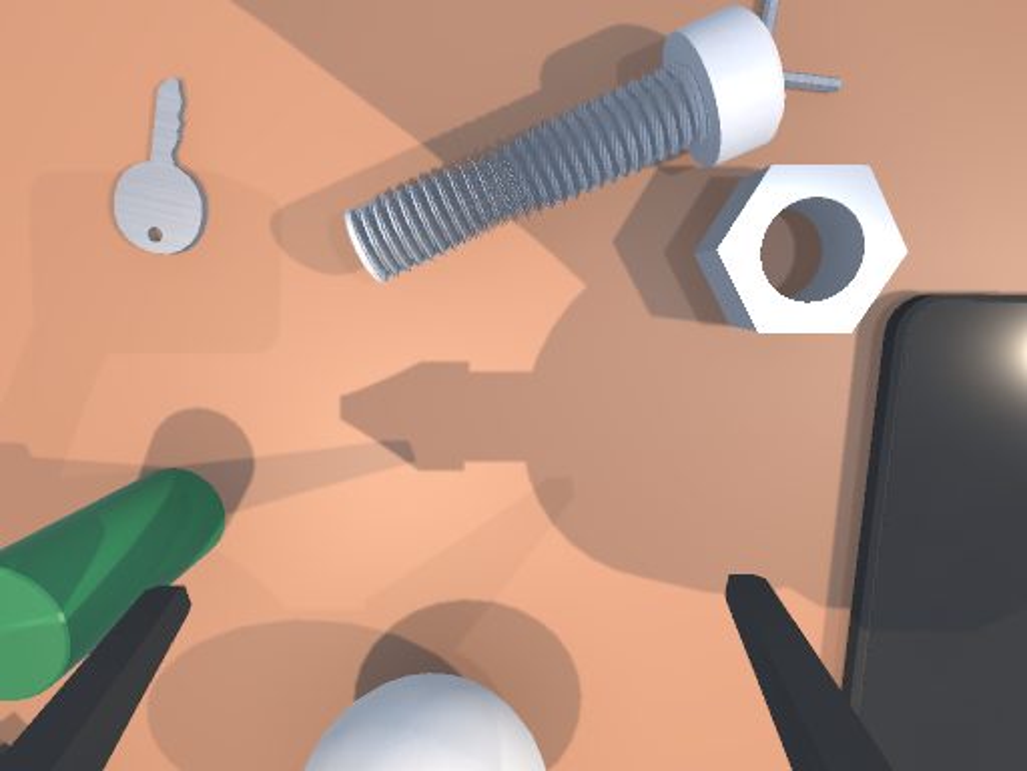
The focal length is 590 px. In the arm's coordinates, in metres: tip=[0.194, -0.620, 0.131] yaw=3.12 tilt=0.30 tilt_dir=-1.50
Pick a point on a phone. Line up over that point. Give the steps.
Phone: at (945, 541)
Spot straight below the gripper: (484, 472)
Error right in the picture ≈ 0.127 m
Error up in the picture ≈ -0.018 m
Picture right, in the arm's axes = (cos(yaw), sin(yaw)) = (cos(3.12), sin(3.12)) = (-1.000, 0.022)
Picture up, in the arm's axes = (-sin(yaw), cos(yaw)) = (-0.022, -1.000)
Move = error right · picture right + error up · picture up = 0.127 · (-1.000, 0.022) + (-0.018) · (-0.022, -1.000) = (-0.127, 0.021) m
New position = tip + move = (0.194, -0.620) + (-0.127, 0.021) = (0.067, -0.599) m
Length of the move = √((-0.127)² + 0.021²) = 0.129 m
Already lined up (within 0.02 m)? 0.129 ≥ 0.02, so no
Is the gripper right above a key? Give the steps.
Key: at (163, 187)
Spot straight below the gripper: (484, 472)
Error right in the picture ≈ -0.083 m
Error up in the picture ≈ 0.080 m
Picture right, in the arm's axes = (cos(yaw), sin(yaw)) = (cos(3.12), sin(3.12)) = (-1.000, 0.022)
Picture up, in the arm's axes = (-sin(yaw), cos(yaw)) = (-0.022, -1.000)
Move = error right · picture right + error up · picture up = -0.083 · (-1.000, 0.022) + 0.080 · (-0.022, -1.000) = (0.081, -0.082) m
New position = tip + move = (0.194, -0.620) + (0.081, -0.082) = (0.275, -0.702) m
Length of the move = √(0.081² + (-0.082)²) = 0.115 m
Lined up (within 0.02 m)? 0.115 ≥ 0.02, so no
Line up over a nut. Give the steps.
Nut: at (841, 229)
Spot straight below the gripper: (484, 472)
Error right in the picture ≈ 0.091 m
Error up in the picture ≈ 0.066 m
Picture right, in the arm's axes = (cos(yaw), sin(yaw)) = (cos(3.12), sin(3.12)) = (-1.000, 0.022)
Picture up, in the arm's axes = (-sin(yaw), cos(yaw)) = (-0.022, -1.000)
Move = error right · picture right + error up · picture up = 0.091 · (-1.000, 0.022) + 0.066 · (-0.022, -1.000) = (-0.092, -0.064) m
New position = tip + move = (0.194, -0.620) + (-0.092, -0.064) = (0.102, -0.684) m
Length of the move = √((-0.092)² + (-0.064)²) = 0.112 m
Already lined up (within 0.02 m)? 0.112 ≥ 0.02, so no
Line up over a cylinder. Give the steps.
Cylinder: at (97, 573)
Spot straight below the gripper: (484, 472)
Error right in the picture ≈ -0.079 m
Error up in the picture ≈ -0.005 m
Picture right, in the arm's axes = (cos(yaw), sin(yaw)) = (cos(3.12), sin(3.12)) = (-1.000, 0.022)
Picture up, in the arm's axes = (-sin(yaw), cos(yaw)) = (-0.022, -1.000)
Move = error right · picture right + error up · picture up = -0.079 · (-1.000, 0.022) + (-0.005) · (-0.022, -1.000) = (0.079, 0.003) m
New position = tip + move = (0.194, -0.620) + (0.079, 0.003) = (0.273, -0.617) m
Length of the move = √(0.079² + 0.003²) = 0.079 m
Already lined up (within 0.02 m)? 0.079 ≥ 0.02, so no
